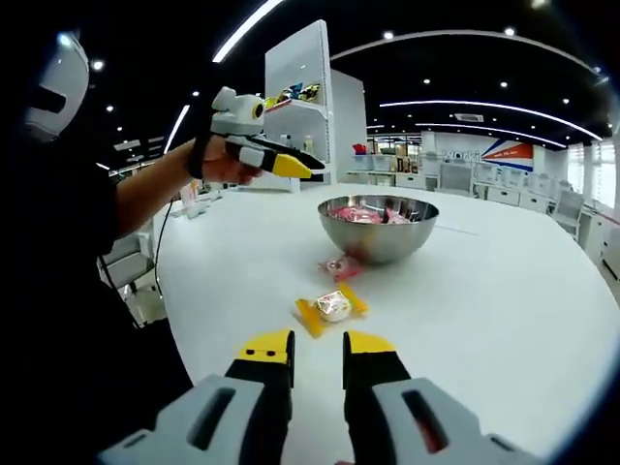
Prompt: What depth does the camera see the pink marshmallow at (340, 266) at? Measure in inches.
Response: It's roughly 11.5 inches from the lens.

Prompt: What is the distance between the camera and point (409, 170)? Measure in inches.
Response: About 94.9 inches from the camera.

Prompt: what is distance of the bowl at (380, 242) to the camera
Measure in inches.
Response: I'd say 9.9 inches.

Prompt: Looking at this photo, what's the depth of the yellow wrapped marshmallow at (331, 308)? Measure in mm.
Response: It's roughly 207 millimetres from the lens.

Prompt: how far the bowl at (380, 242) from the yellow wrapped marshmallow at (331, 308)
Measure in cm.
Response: Roughly 10.4 centimetres.

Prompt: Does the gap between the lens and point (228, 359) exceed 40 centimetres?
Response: no

